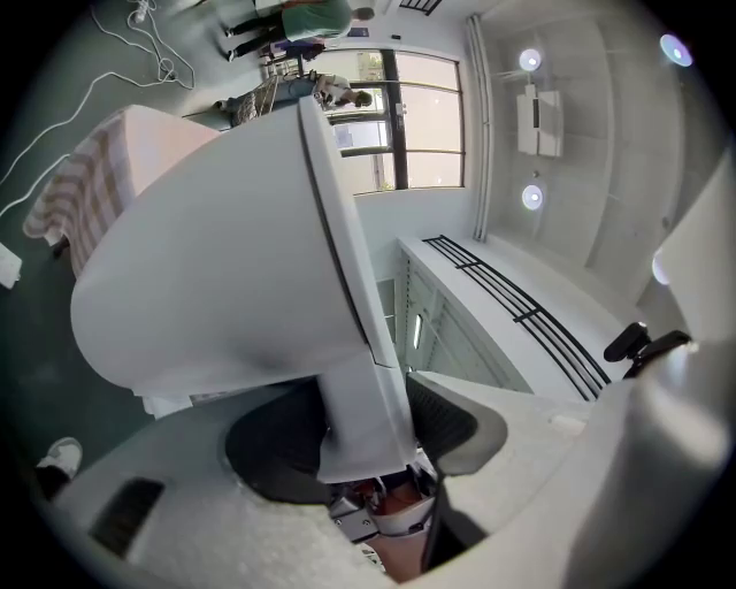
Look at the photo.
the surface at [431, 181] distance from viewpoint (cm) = 395
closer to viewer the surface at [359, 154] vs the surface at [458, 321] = surface at [458, 321]
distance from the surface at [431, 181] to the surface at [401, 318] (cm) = 434
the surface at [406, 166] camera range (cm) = 362
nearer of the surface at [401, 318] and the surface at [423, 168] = surface at [423, 168]
